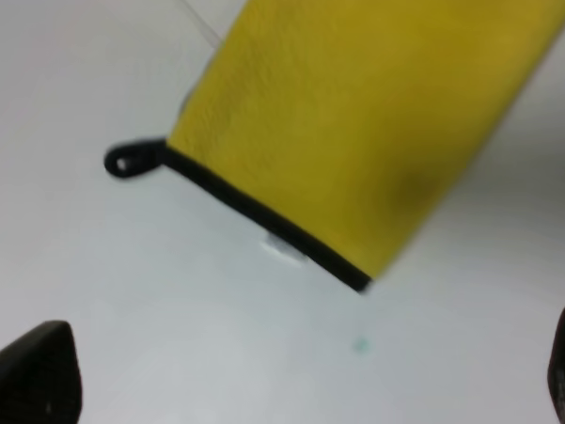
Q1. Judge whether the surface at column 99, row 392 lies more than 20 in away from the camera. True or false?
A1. false

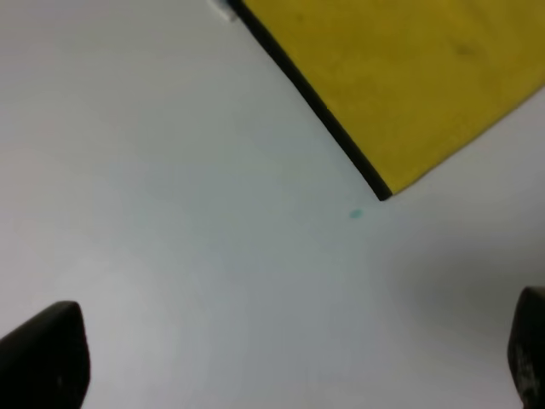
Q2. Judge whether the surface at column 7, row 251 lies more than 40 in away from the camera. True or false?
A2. false

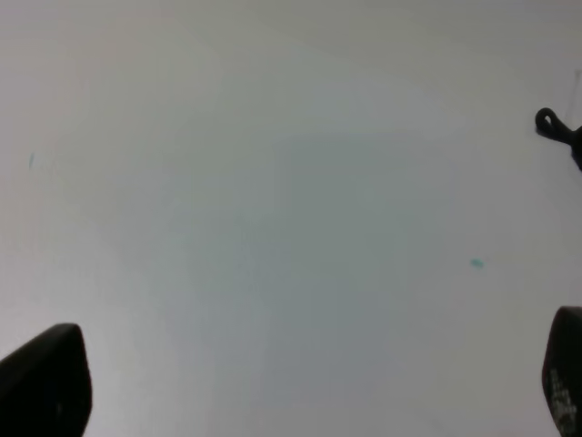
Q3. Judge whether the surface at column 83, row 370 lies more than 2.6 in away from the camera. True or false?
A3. true

